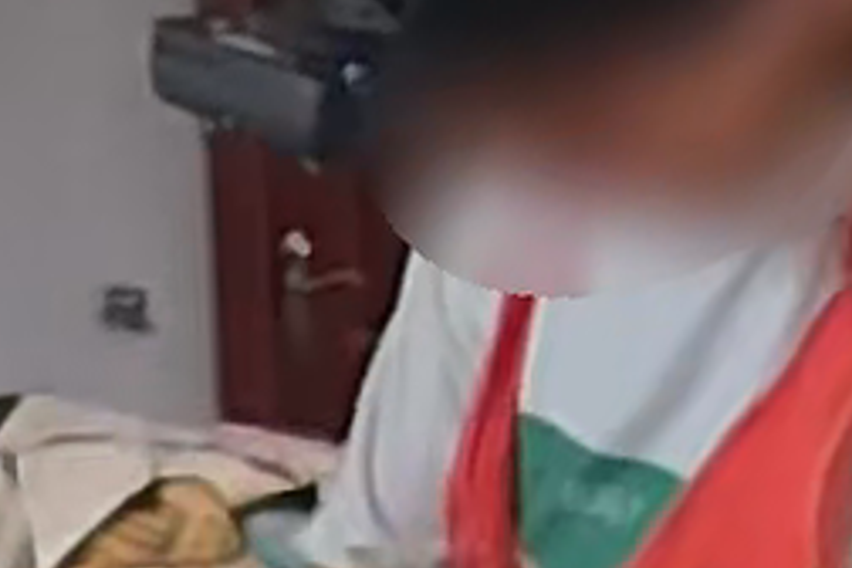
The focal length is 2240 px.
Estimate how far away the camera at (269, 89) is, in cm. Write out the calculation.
Edge pixels: (149, 45), (362, 122)
Physical size: about 7.6 cm
Size in pixels = sqrt((362 - 149)^2 + (122 - 45)^2) = 226 px
Depth = focal length * physical size / size in pixels = 2240 * 7.6 / 226 = 75.3 cm
